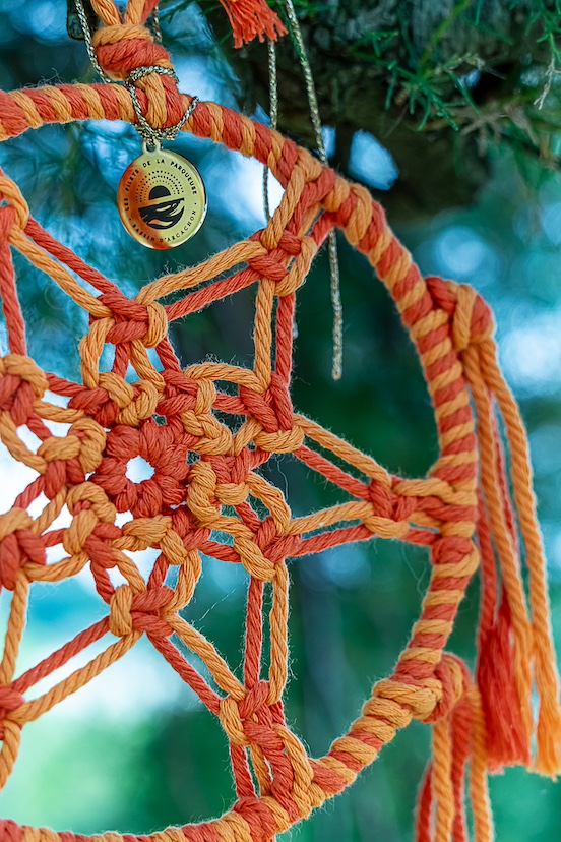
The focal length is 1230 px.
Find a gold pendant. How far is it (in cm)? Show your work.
Location: (161, 198)
Edge pixels: (153, 141), (168, 247)
Span in pixels = √((168 - 153)² + (247 - 141)²) = 107 px
Real span ≈ 2.3 cm
Depth = focal length · real span / span in pixels = 1230 · 2.3 / 107 = 26.4 cm
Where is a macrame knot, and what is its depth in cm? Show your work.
Location: (135, 57)
Edge pixels: (109, 25), (178, 122)
Span in pixels = √((178 - 109)² + (122 - 25)²) = 119 px
Real span ≈ 2.6 cm
Depth = focal length · real span / span in pixels = 1230 · 2.6 / 119 = 26.9 cm
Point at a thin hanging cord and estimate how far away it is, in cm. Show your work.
Location: (273, 115)
Edge pixels: (267, 221), (273, 42)
Span in pixels = √((273 - 267)² + (221 - 42)²) = 179 px
Real span ≈ 4.3 cm
Depth = focal length · real span / span in pixels = 1230 · 4.3 / 179 = 29.5 cm
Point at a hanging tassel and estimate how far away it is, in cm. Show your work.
Location: (498, 665)
Edge pixels: (480, 500), (508, 765)
Span in pixels = √((508 - 480)² + (765 - 500)²) = 266 px
Real span ≈ 6.5 cm
Depth = focal length · real span / span in pixels = 1230 · 6.5 / 266 = 30.1 cm
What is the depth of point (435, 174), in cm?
36.6
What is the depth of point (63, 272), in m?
0.263
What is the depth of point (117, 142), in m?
0.345
